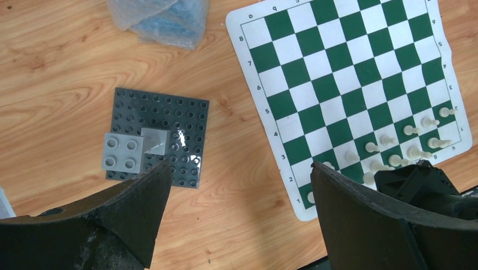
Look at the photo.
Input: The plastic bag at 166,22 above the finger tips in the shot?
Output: Yes.
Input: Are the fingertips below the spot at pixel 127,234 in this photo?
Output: No.
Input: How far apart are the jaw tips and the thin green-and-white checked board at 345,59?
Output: 30.9 centimetres.
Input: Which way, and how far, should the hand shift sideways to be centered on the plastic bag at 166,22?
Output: 9.1 centimetres left.
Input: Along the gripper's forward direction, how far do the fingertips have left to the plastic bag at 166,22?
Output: 20.7 centimetres.
